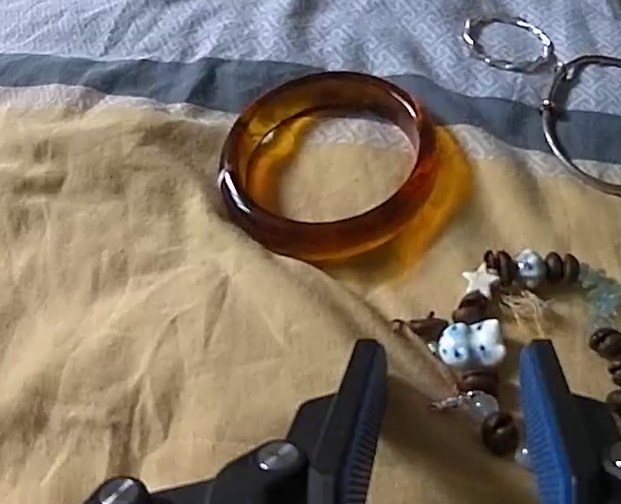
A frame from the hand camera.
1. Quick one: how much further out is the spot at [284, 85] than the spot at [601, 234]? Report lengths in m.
0.040 m.
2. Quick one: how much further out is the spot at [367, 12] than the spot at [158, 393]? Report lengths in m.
0.082 m.
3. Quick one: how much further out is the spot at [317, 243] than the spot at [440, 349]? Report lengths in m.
0.022 m.
